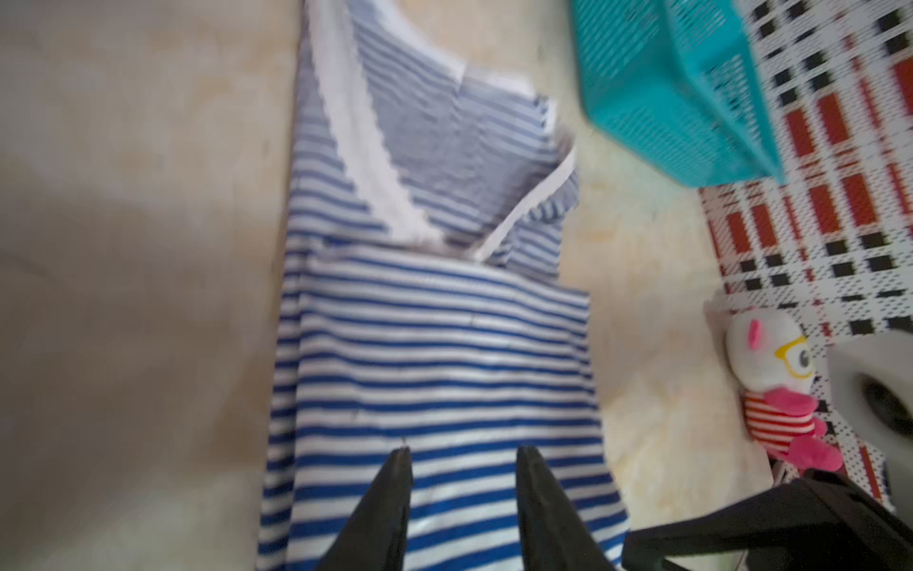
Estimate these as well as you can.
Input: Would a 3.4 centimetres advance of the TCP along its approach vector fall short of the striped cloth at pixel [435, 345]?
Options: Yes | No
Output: Yes
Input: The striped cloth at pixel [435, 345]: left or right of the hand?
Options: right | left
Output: left
